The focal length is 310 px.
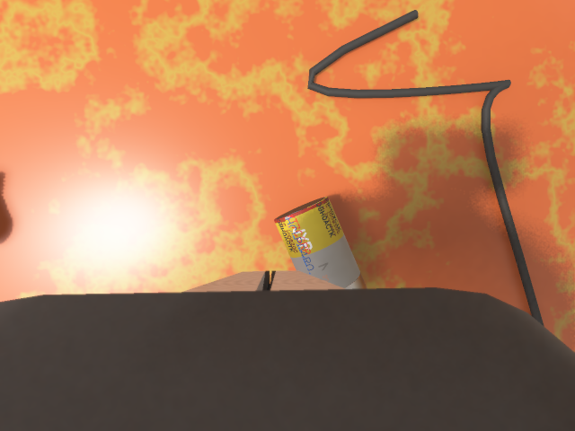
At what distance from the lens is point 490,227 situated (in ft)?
0.643

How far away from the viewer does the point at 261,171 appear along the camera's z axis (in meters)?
0.185

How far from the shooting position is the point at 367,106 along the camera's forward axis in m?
0.187

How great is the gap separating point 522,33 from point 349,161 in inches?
5.27

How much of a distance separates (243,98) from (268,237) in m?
0.085

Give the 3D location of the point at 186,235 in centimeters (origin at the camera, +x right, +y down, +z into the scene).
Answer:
(-6.1, 1.2, 18.4)

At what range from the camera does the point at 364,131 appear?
0.187m

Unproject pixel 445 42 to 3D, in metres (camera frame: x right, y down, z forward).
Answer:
(0.097, -0.106, 0.187)

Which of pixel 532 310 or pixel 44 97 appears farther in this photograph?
pixel 532 310

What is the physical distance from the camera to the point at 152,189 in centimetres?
18.2

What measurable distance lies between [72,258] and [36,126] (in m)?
0.079

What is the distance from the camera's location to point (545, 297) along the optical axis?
7.91 inches

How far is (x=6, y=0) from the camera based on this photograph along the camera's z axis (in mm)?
171

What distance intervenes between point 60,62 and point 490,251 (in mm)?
284

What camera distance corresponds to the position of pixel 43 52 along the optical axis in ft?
0.569

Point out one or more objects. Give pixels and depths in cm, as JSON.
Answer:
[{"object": "battery", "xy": [319, 244], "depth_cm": 15.6}]
